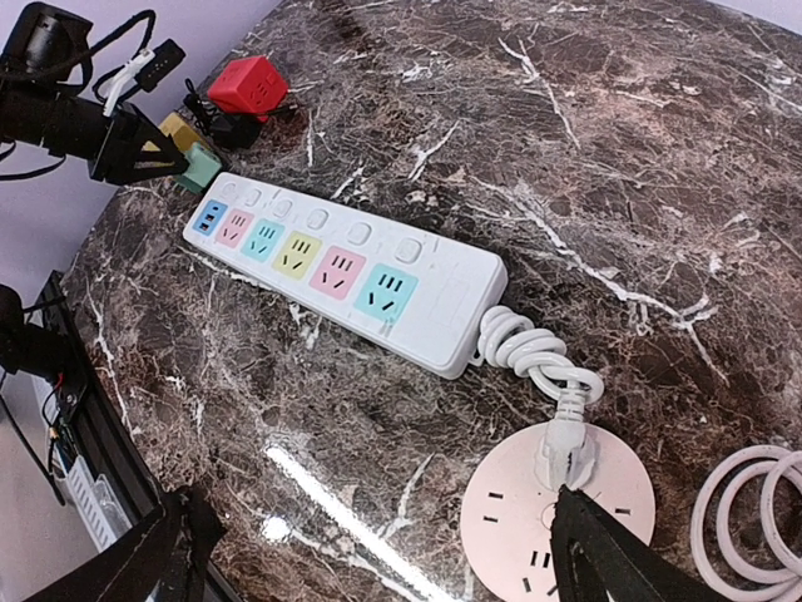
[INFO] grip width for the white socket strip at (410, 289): 0.078m
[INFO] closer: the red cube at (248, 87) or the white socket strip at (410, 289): the white socket strip
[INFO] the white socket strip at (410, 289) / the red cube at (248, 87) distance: 0.320m
